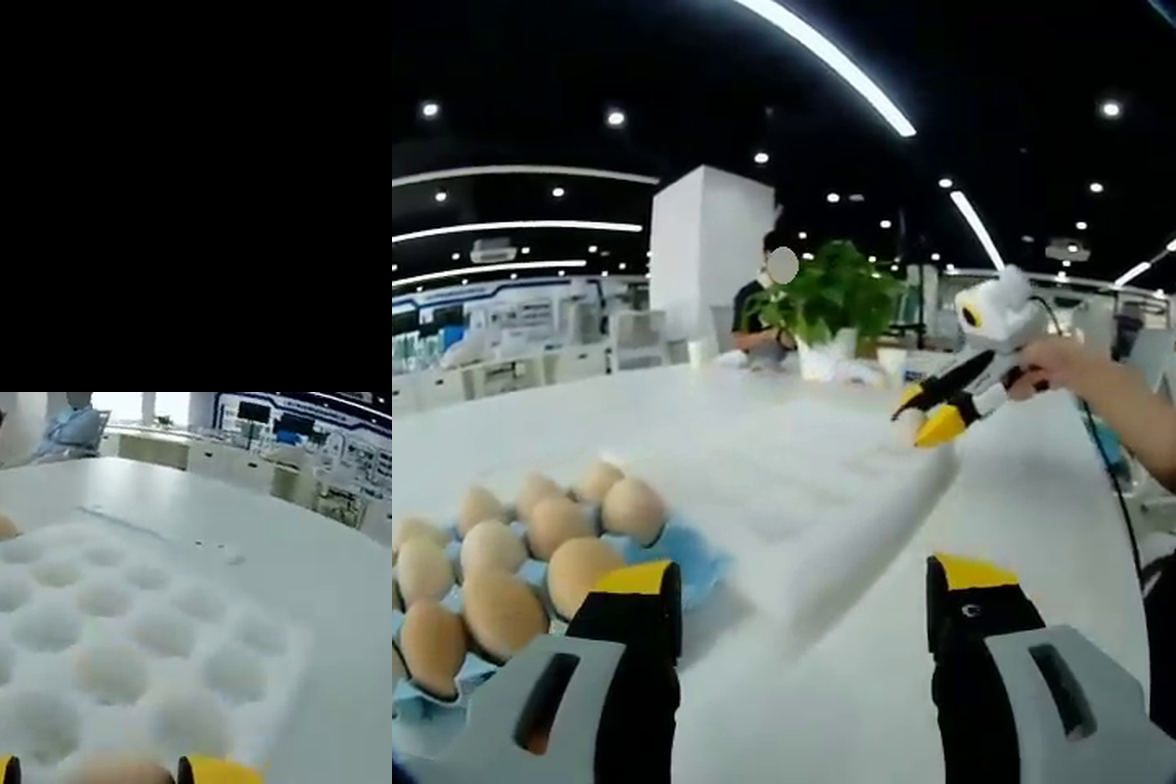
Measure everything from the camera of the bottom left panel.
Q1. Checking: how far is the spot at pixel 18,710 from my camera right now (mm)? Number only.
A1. 129

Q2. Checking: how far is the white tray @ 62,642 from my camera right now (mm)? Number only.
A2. 181

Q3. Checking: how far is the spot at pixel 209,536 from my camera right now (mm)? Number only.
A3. 497

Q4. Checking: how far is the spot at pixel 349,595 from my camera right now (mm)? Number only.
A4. 425

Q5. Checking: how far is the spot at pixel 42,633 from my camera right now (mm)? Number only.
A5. 182

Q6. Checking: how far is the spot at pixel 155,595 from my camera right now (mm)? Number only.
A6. 252

